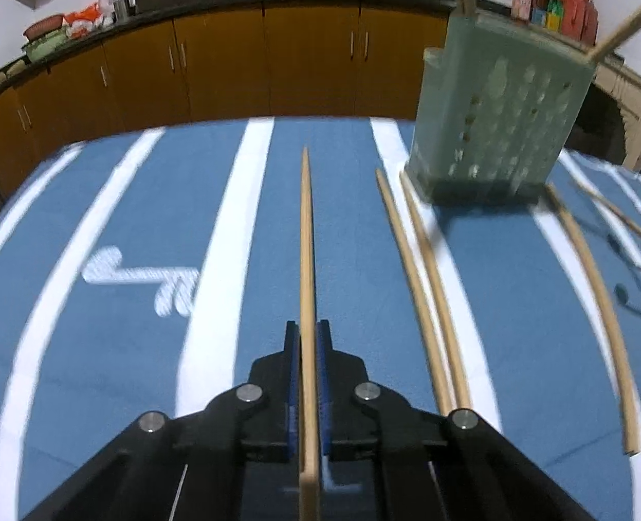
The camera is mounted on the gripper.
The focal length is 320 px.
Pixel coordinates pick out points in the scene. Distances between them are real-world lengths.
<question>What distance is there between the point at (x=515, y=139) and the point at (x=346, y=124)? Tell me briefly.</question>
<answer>Somewhere around 18 cm.</answer>
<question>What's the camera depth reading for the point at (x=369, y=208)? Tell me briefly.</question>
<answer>Around 23 cm.</answer>
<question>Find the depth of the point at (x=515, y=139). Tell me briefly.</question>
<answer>The camera is 19 cm from the point at (x=515, y=139).</answer>
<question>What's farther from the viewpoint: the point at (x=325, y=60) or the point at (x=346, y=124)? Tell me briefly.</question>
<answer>The point at (x=325, y=60) is deeper.</answer>
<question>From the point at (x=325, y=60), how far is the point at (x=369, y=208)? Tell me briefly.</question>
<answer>Somewhere around 119 cm.</answer>
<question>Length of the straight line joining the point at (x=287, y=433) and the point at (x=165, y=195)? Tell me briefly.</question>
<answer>23 cm</answer>
